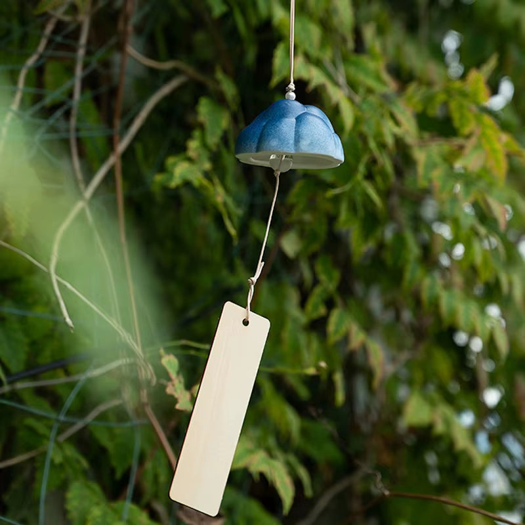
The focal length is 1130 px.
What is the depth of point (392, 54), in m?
1.226
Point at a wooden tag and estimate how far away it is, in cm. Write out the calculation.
Pixel: (218, 410)
Edges: (193, 506), (244, 310)
Size in the image = √((244 - 193)² + (506 - 310)²) = 203 px
Real size ≈ 11.9 cm
Distance = focal length × real size / size in the image = 1130 × 11.9 / 203 = 66.2 cm
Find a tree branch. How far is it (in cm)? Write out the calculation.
Pixel: (100, 179)
Edges: (52, 285), (180, 75)
Size in the image = √((180 - 52)² + (285 - 75)²) = 246 px
Real size ≈ 21.1 cm
Distance = focal length × real size / size in the image = 1130 × 21.1 / 246 = 96.9 cm
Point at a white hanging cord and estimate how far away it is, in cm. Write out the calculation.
Pixel: (261, 262)
Edges: (245, 324), (282, 155)
Size in the image = √((282 - 245)² + (324 - 155)²) = 173 px
Real size ≈ 10.2 cm
Distance = focal length × real size / size in the image = 1130 × 10.2 / 173 = 66.6 cm
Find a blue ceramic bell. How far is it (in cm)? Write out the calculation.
Pixel: (290, 138)
Edges: (239, 136), (340, 140)
Size in the image = √((340 - 239)² + (140 - 136)²) = 101 px
Real size ≈ 5.8 cm
Distance = focal length × real size / size in the image = 1130 × 5.8 / 101 = 64.9 cm
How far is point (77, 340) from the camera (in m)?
0.955
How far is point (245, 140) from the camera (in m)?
0.661
